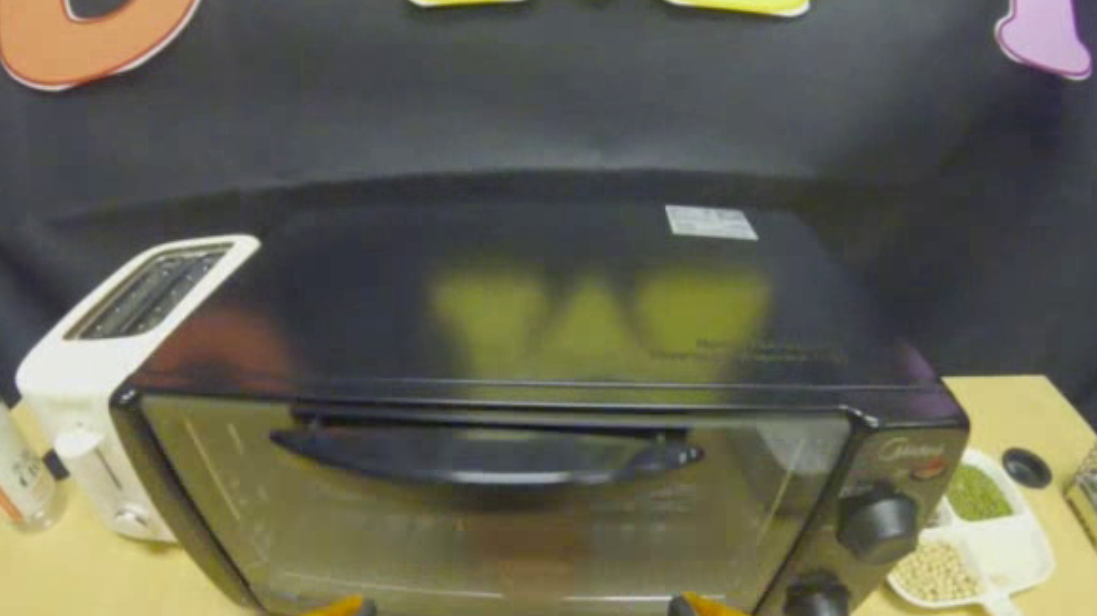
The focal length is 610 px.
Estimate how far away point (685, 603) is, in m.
0.14
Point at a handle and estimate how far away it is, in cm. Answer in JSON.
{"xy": [424, 455], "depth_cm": 19.9}
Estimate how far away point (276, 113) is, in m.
0.47
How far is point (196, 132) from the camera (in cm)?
47.3
